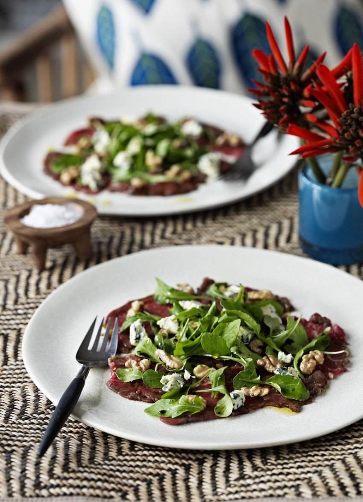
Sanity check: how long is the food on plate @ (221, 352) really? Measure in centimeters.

18.1 cm

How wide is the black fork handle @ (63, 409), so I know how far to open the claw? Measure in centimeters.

1.1 cm

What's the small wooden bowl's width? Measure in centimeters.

7.5 cm

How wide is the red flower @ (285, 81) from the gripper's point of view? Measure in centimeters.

7.8 cm

